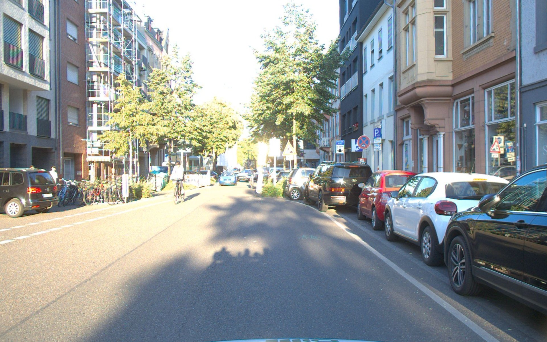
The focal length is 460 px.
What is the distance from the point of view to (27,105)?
25.4m

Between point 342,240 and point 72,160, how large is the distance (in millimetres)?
27805

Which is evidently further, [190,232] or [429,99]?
[429,99]

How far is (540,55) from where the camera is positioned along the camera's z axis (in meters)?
11.8

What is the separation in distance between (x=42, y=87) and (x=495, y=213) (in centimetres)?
2546

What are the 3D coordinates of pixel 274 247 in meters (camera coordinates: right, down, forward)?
(-0.07, 1.49, 9.11)

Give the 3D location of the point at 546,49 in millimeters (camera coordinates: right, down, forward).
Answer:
(6704, -2836, 11509)

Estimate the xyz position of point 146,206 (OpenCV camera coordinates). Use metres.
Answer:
(-5.64, 1.58, 19.72)

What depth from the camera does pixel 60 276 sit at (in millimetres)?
6812

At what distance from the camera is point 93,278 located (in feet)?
21.4

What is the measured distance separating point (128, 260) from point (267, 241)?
3.17 meters

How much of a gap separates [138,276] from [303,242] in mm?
3915

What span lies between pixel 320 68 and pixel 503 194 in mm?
22183

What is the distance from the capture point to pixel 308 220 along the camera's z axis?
44.8 feet

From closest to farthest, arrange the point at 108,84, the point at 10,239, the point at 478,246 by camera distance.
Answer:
the point at 478,246 → the point at 10,239 → the point at 108,84

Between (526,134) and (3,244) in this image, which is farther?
(526,134)

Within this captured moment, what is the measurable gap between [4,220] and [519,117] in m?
16.5

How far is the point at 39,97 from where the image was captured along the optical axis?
2665 centimetres

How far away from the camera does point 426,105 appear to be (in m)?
17.5

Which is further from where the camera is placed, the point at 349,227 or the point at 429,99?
the point at 429,99

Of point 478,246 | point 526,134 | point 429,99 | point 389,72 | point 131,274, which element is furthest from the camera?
point 389,72

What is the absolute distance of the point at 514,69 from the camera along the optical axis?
13064 millimetres

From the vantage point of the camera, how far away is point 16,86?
2390 centimetres
